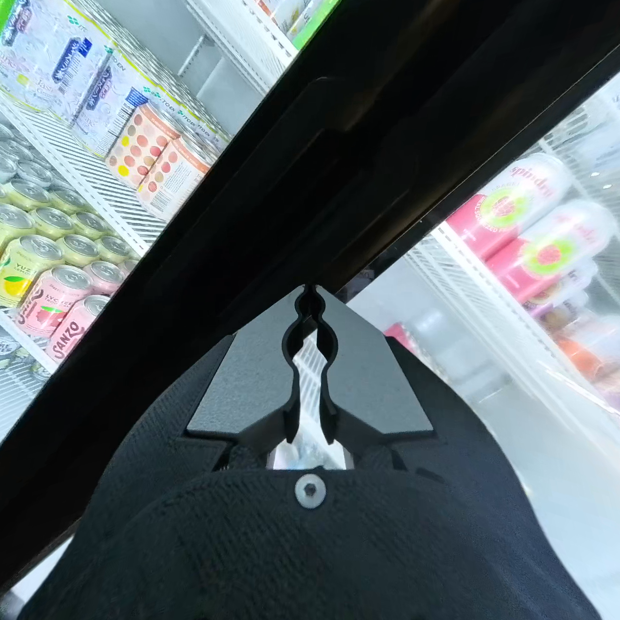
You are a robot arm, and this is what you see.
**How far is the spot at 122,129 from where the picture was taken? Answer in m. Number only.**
0.396

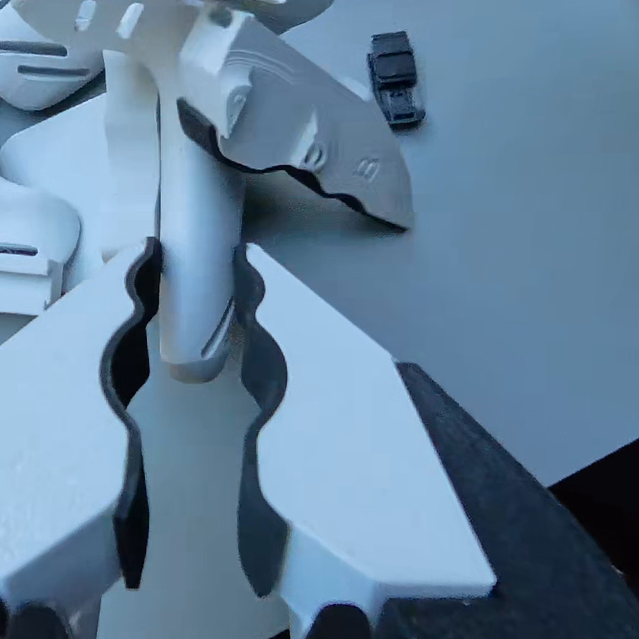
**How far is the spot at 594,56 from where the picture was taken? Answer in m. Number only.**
0.206

